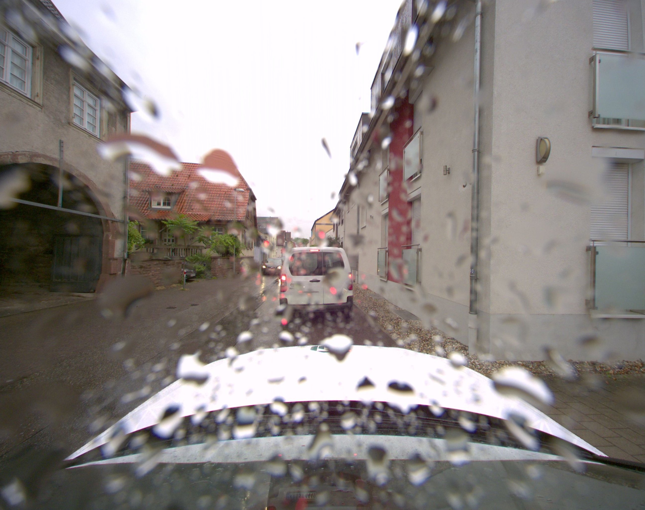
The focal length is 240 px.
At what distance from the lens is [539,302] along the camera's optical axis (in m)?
3.73

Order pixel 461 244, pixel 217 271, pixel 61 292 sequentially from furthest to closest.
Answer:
1. pixel 217 271
2. pixel 61 292
3. pixel 461 244

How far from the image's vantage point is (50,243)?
324 inches

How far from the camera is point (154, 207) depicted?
18757mm

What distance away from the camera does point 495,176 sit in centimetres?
372

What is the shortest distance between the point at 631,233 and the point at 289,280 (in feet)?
20.1

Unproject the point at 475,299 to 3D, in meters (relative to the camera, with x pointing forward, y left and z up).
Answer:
(3.95, -2.43, -0.75)

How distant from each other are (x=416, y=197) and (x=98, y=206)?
9994 mm

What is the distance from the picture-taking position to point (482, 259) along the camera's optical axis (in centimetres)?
382

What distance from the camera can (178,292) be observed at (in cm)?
971

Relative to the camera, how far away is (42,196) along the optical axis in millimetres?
8034

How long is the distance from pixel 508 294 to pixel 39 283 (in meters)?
13.3

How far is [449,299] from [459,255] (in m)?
0.89

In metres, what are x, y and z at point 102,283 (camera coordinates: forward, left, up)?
(8.12, 7.55, -1.00)

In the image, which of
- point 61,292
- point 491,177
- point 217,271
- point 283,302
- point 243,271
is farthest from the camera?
point 243,271

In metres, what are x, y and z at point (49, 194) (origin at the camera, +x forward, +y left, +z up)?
(8.09, 9.29, 1.96)

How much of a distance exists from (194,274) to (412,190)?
41.1ft

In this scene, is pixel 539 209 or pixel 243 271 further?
pixel 243 271

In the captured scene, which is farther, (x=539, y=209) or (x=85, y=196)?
(x=85, y=196)

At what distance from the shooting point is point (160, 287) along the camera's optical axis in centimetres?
1060

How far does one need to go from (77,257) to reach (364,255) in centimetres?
1125

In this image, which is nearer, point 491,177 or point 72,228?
point 491,177

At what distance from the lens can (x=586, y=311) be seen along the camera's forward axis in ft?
12.2
